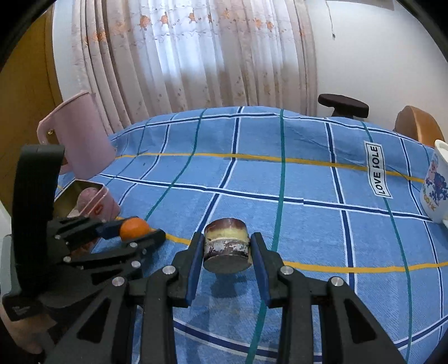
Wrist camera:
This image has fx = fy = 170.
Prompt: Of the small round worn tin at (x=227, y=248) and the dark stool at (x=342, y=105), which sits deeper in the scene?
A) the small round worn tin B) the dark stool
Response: B)

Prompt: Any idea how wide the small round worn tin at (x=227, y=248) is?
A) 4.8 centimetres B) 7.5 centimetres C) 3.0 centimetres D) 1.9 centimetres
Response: C)

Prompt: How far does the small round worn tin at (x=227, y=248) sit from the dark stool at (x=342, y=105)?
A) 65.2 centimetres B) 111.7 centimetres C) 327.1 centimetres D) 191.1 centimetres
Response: D)

